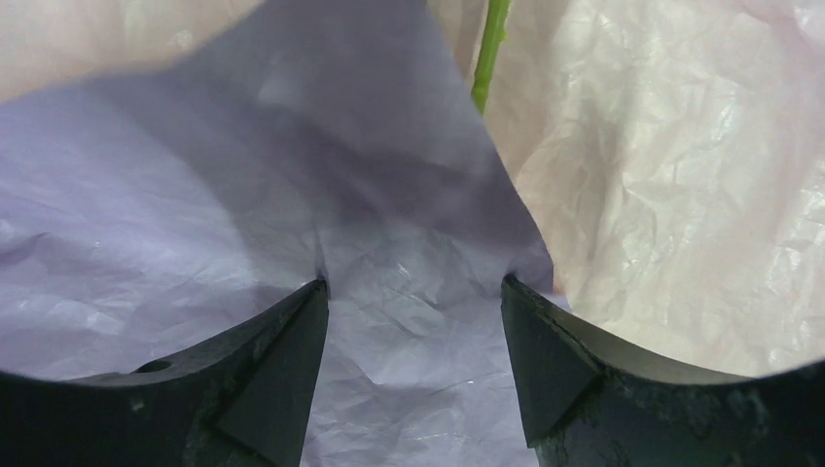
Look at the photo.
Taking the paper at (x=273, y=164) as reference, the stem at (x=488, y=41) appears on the right side in the photo.
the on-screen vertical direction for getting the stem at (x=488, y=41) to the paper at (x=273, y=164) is down
